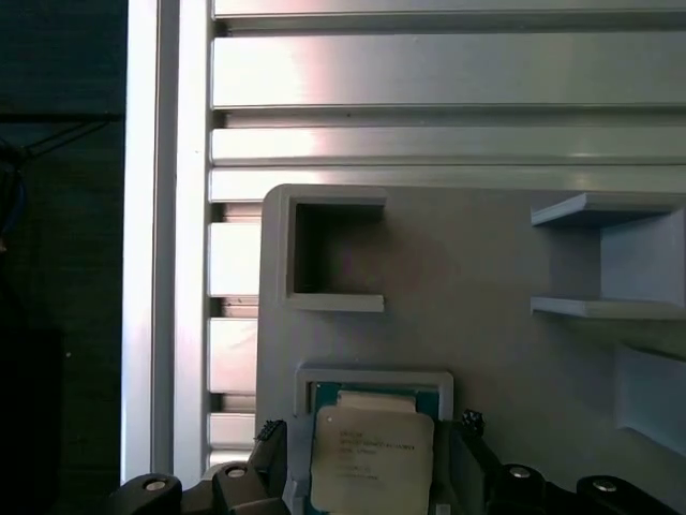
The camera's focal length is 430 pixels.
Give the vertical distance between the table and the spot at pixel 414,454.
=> ~2.4 cm
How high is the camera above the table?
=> ~17.7 cm
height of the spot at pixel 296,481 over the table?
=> ~1.8 cm
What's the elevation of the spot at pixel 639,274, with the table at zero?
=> ~2.9 cm
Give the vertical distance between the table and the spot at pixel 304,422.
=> ~1.8 cm
